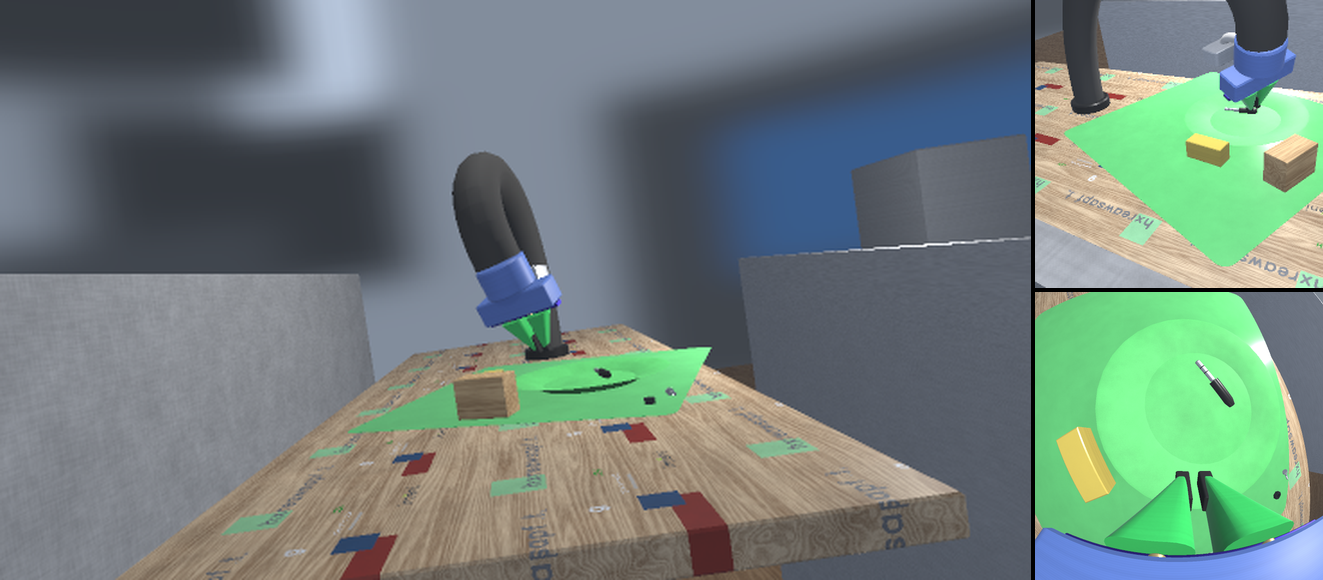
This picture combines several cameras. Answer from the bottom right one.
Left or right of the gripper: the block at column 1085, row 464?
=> left
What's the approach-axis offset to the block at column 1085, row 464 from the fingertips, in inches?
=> ~0.5 in
